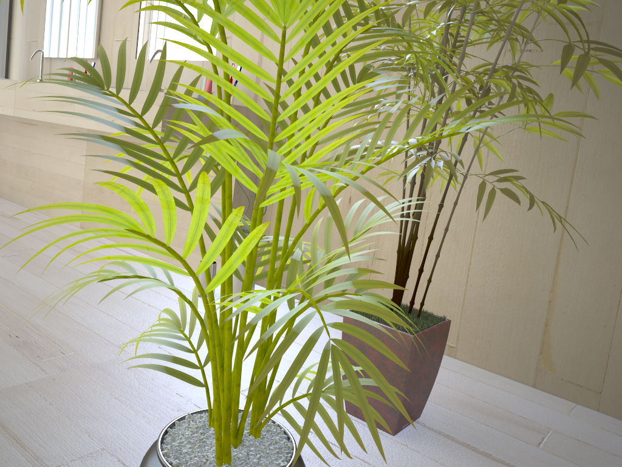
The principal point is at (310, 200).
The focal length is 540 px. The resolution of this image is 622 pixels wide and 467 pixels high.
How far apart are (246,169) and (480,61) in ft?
3.49

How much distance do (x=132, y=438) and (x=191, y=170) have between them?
1480 mm

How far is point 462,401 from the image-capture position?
5.00 ft

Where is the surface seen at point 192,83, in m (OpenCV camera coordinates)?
(-0.19, -0.19, 0.85)

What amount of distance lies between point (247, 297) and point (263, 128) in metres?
1.81

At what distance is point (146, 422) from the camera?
122 cm

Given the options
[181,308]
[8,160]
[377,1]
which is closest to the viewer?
[181,308]

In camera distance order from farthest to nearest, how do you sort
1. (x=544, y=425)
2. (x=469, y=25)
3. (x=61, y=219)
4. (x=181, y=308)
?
(x=544, y=425), (x=469, y=25), (x=181, y=308), (x=61, y=219)

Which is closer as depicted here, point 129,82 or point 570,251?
point 570,251

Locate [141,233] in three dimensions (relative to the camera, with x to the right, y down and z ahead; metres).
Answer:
(-0.19, 0.04, 0.60)

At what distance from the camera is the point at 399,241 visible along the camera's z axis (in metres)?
1.34

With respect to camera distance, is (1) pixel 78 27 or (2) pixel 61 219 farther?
(1) pixel 78 27

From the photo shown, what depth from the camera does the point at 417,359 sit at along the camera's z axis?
1.25 meters

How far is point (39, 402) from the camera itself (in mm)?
1240

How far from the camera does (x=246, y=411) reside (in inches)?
31.8

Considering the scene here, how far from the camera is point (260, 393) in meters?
0.84

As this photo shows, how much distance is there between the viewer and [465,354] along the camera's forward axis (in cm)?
182

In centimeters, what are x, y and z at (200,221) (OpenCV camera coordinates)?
(-13, 2, 62)

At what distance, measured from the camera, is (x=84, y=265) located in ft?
7.78

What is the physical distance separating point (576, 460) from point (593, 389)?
36cm

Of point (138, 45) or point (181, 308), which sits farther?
point (138, 45)

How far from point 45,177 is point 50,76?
2.33 ft

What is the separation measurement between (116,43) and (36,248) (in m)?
1.25
